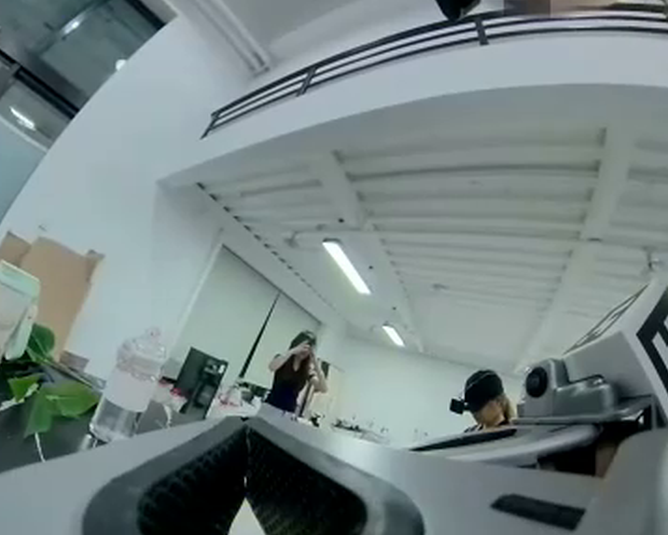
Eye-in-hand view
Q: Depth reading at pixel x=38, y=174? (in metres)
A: 1.66 m or so.
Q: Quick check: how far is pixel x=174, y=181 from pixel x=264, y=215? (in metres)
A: Around 1.23 m.
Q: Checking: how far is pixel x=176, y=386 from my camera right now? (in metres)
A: Close to 2.88 m.
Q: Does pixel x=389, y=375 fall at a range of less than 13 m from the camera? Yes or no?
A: yes
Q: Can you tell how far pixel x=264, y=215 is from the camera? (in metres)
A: Pixel x=264, y=215 sits about 3.59 m away.
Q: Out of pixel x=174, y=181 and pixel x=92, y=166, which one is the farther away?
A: Pixel x=174, y=181 is farther.
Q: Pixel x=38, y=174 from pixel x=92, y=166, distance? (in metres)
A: roughly 0.58 m
